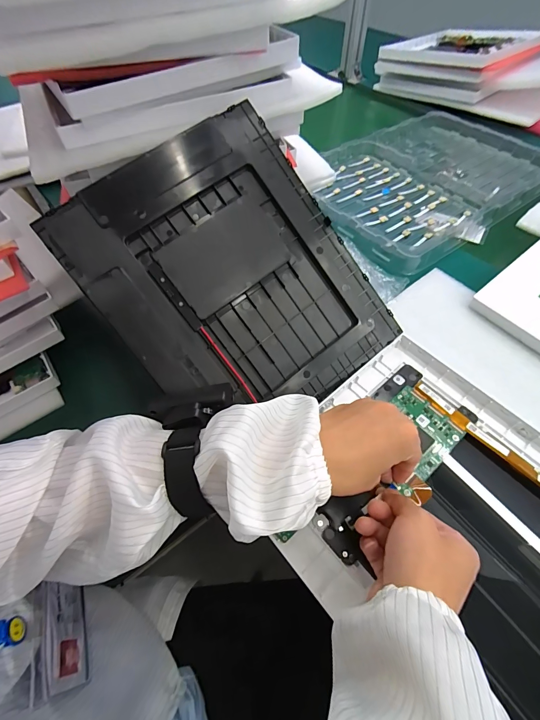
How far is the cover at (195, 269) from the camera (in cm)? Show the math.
Edge pixels: (157, 146), (325, 397)
True size ≈ 30.6 cm
Apparent size = √((325 − 157)² + (397 − 146)²) = 302 px
Focal length ≈ 330 px
Depth = focal length × true size / apparent size = 330 × 30.6 / 302 = 33.4 cm
